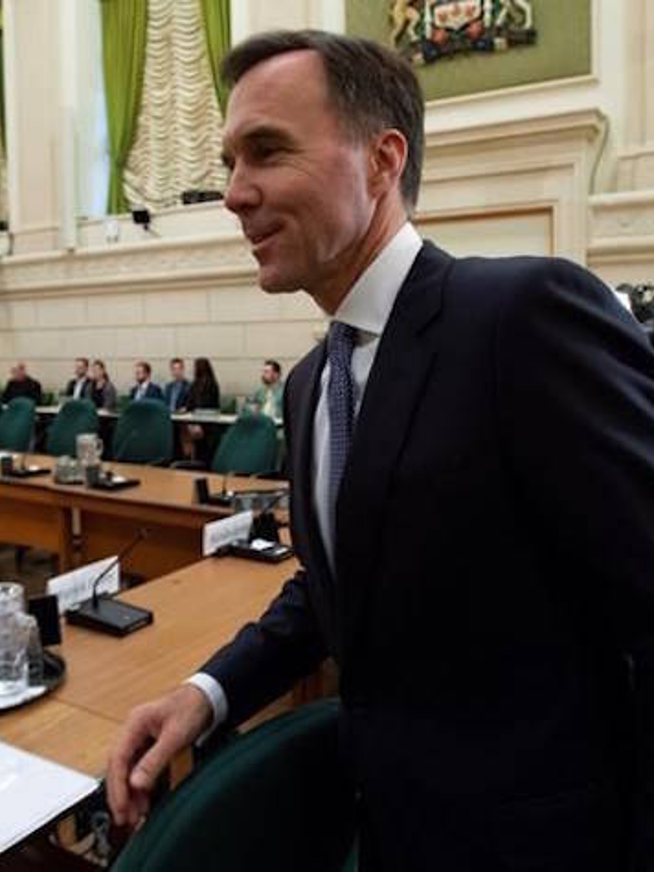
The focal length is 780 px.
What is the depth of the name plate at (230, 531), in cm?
245.5
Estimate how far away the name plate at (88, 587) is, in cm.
190.3
